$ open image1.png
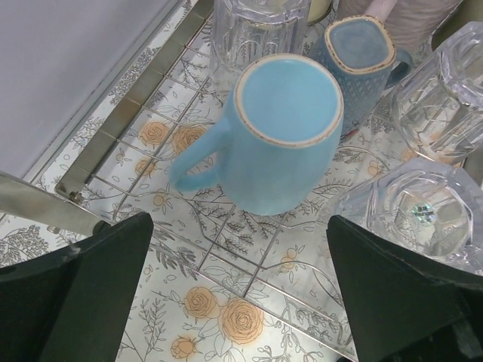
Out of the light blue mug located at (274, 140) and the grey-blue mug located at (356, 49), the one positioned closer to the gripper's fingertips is the light blue mug.
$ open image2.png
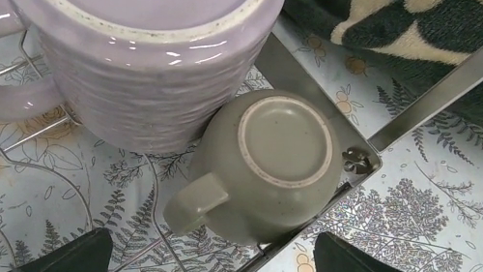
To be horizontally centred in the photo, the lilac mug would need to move right.
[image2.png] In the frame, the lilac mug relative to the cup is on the left.
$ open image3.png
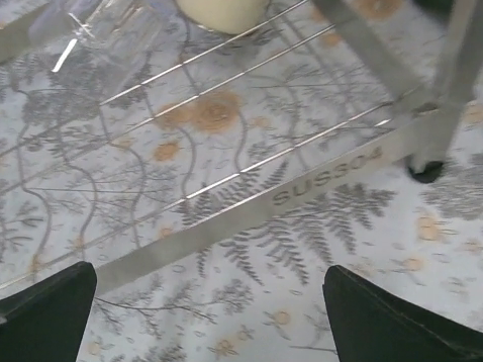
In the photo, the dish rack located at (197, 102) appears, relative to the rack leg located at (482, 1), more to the left.
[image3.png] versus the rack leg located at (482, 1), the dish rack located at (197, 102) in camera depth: farther
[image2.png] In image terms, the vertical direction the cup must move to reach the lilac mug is up.
